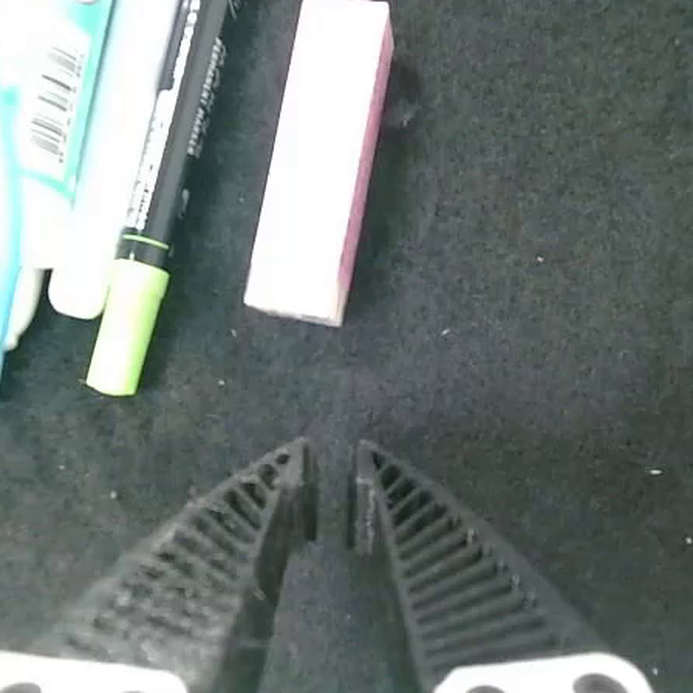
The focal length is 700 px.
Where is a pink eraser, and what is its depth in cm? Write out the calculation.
Position in the image: (344, 44)
Opposite edges: (274, 148), (369, 166)
Apparent span = sqrt((369 - 274)**2 + (166 - 148)**2) = 97 px
Actual span ~ 1.9 cm
Distance = focal length * actual span / apparent span = 700 * 1.9 / 97 = 13.7 cm
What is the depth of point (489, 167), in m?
0.146
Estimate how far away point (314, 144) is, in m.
0.133
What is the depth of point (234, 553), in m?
0.100
